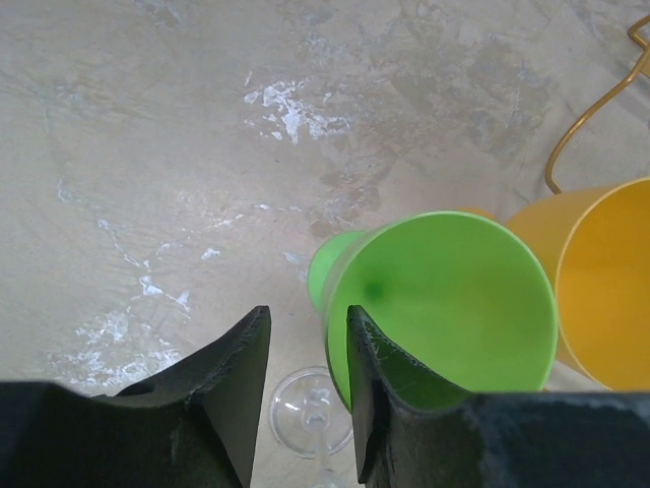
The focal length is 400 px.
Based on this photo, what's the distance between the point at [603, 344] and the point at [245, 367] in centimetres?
17.2
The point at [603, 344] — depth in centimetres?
18.4
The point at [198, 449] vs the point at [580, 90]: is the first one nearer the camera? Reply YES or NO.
YES
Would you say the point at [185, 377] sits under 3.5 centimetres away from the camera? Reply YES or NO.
NO
